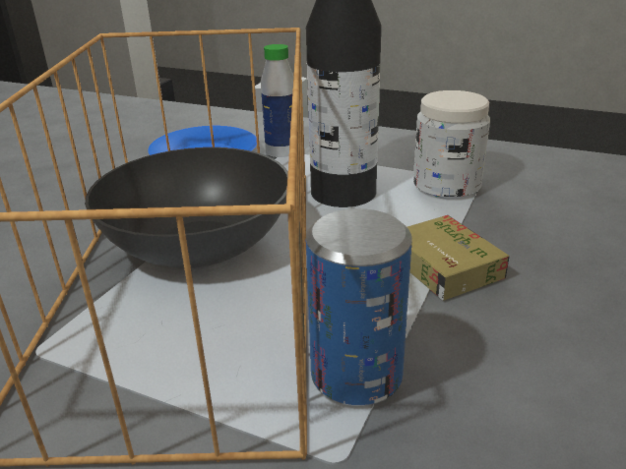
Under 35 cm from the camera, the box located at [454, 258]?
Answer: no
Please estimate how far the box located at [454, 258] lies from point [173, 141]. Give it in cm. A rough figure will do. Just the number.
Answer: 46
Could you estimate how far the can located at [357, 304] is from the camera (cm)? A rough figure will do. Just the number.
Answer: 35
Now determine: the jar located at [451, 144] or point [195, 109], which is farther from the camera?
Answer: point [195, 109]
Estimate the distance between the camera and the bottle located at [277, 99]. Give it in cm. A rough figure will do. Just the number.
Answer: 74
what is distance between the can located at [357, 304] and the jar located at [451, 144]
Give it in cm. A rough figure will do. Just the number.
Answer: 33
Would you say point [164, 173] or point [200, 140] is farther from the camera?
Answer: point [200, 140]
